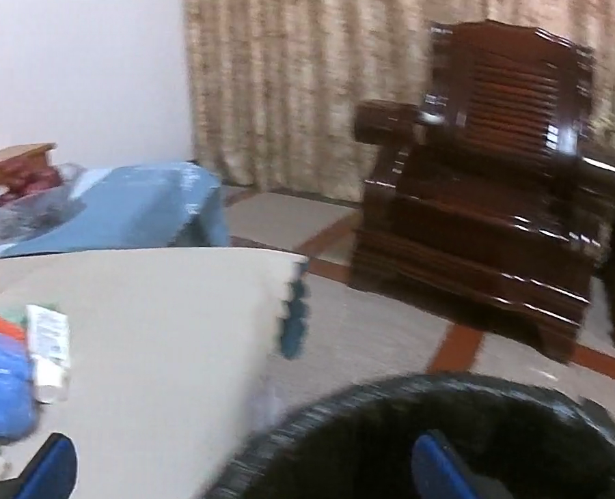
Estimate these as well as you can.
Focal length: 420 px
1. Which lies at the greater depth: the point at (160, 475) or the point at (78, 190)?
point at (78, 190)
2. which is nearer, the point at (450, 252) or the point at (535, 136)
point at (450, 252)
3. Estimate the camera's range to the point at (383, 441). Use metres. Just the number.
0.288
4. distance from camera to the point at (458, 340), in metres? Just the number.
1.197
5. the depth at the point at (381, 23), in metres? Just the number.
1.879
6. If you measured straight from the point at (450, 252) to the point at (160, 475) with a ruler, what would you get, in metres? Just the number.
1.124
